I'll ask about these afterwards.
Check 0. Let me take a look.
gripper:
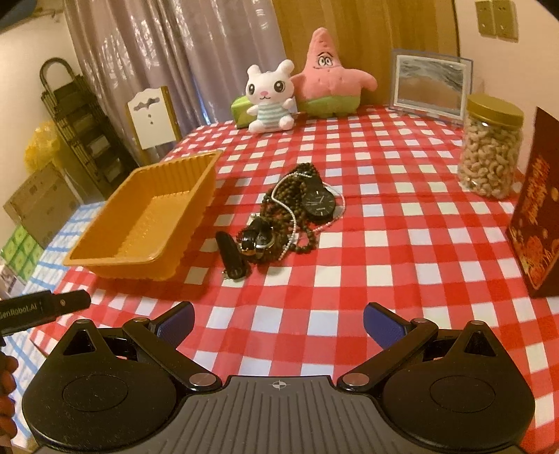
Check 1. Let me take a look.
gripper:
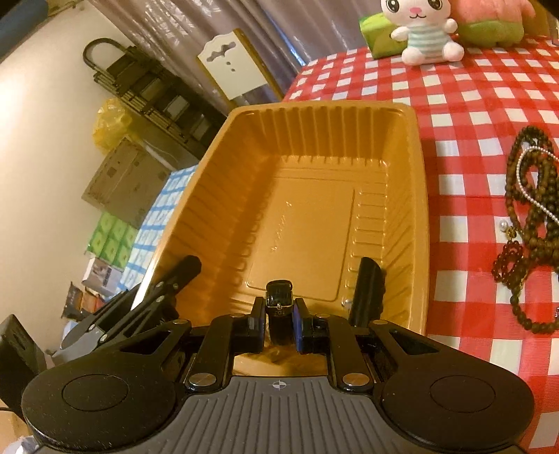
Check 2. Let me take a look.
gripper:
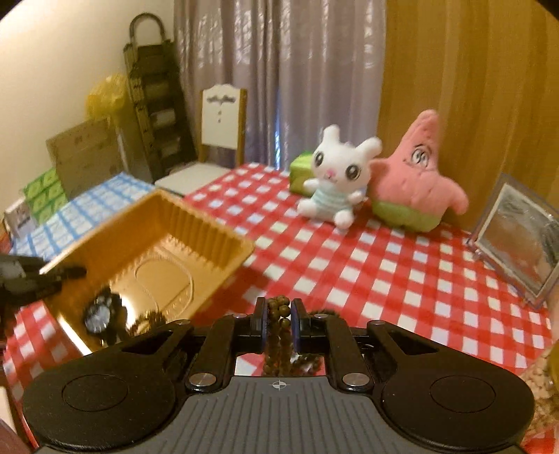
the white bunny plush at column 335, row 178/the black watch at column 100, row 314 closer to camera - the black watch
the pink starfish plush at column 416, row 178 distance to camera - 42.5 cm
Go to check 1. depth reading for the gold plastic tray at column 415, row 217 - 16.5 cm
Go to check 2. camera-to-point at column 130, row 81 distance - 150.8 cm
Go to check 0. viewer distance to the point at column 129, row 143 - 197.5 cm
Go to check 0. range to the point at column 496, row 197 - 28.8 cm
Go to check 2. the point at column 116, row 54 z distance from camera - 133.6 cm
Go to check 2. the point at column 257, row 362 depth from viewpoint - 29.1 cm
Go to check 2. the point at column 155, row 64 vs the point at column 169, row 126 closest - the point at column 155, row 64
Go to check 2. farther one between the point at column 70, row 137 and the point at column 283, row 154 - the point at column 283, row 154
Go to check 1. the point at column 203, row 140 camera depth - 200.7 cm
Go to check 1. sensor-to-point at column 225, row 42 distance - 109.3 cm
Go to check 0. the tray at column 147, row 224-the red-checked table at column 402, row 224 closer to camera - the red-checked table
